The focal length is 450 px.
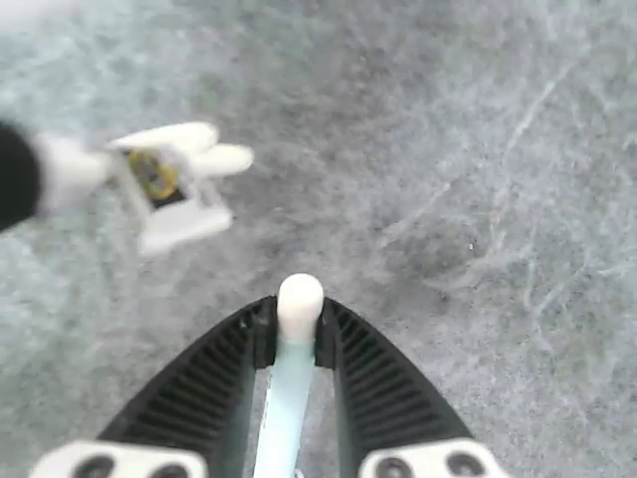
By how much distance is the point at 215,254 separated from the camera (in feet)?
0.58

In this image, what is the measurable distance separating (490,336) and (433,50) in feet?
0.37

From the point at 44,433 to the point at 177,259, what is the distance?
97mm

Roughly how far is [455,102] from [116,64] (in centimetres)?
12.6

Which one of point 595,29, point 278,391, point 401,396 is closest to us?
point 401,396

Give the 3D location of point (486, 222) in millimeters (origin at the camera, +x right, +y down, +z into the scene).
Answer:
(61, -7, 172)

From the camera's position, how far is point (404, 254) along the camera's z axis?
6.89 inches

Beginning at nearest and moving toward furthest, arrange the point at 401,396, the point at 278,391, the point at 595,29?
the point at 401,396 → the point at 278,391 → the point at 595,29

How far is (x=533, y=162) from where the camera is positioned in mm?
169

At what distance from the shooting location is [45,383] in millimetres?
186

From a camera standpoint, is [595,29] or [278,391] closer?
[278,391]

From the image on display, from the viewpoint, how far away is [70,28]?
16.5cm

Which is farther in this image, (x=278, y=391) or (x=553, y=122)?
(x=553, y=122)

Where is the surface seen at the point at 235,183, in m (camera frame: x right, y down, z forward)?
(-0.036, -0.021, 0.171)

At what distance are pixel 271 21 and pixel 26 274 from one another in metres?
0.14

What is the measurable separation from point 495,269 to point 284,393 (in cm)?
9.7

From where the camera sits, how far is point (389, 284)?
0.581 ft

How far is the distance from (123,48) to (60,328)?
0.11 m

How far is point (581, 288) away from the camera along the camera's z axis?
0.579 ft

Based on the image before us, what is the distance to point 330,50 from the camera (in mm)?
164

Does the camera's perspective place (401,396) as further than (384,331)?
No

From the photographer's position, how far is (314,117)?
167 millimetres

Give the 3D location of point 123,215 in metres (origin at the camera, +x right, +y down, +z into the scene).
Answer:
(-0.079, -0.009, 0.175)
